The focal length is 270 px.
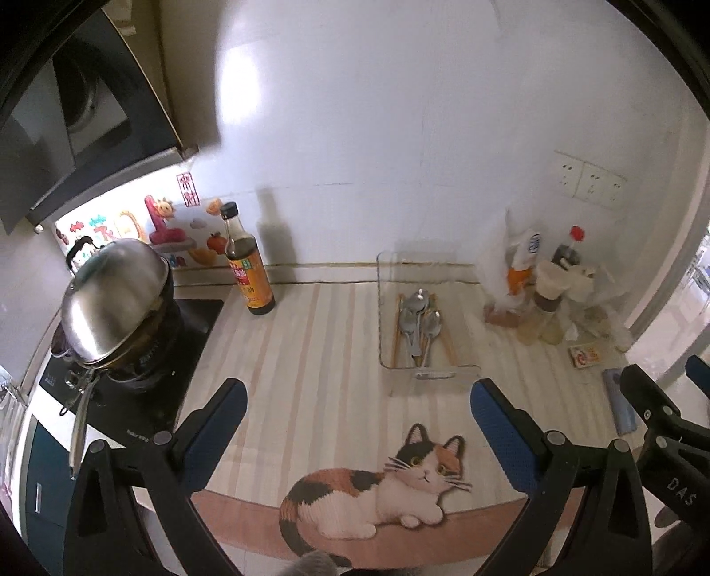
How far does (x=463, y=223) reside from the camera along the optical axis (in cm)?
50.5

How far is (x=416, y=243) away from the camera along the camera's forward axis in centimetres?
55.1

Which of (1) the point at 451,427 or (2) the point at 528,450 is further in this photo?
(1) the point at 451,427

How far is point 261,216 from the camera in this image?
1.679 ft

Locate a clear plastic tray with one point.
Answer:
(430, 376)

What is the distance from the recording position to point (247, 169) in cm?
43.4

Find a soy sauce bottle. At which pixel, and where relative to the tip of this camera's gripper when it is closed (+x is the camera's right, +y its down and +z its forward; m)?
[246,266], offset (-0.201, -0.099, 0.331)

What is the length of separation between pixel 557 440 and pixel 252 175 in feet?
1.774

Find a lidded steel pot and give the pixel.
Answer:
(111, 301)

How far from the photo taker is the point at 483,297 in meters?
0.566

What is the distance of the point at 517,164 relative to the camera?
1.295ft

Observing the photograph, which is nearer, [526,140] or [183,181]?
[526,140]

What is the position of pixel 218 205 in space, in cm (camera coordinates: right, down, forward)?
(-29.0, -19.9, 48.9)

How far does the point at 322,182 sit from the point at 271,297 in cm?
25.7

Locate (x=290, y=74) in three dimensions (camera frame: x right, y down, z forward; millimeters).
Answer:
(-105, -357, 307)

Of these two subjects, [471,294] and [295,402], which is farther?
[471,294]

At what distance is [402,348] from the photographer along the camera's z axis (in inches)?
19.13

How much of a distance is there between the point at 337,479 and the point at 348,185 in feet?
1.591

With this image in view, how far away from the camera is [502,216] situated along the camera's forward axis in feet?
1.534

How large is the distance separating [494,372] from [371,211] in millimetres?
380
